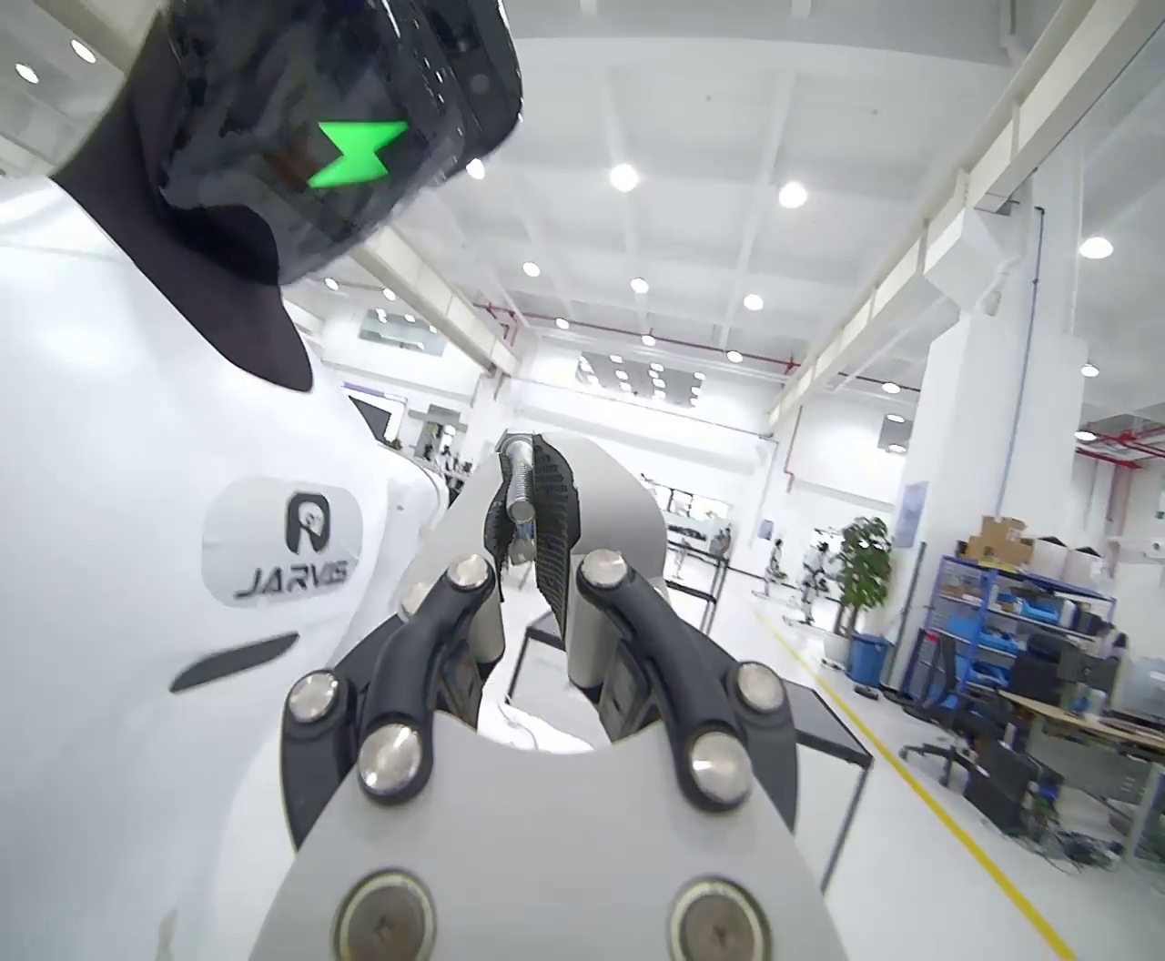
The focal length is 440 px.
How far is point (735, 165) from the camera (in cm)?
485.3
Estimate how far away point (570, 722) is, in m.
0.96
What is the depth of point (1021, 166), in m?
3.46
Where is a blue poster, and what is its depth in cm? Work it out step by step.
Position in the image: (916, 491)
Endpoints: (902, 547), (917, 482)
Size in pixels = sqrt((917 - 902)**2 + (547 - 482)**2) = 67 px
Actual size ~ 77.5 cm
Depth = focal length * actual size / size in pixels = 440 * 77.5 / 67 = 509.0 cm
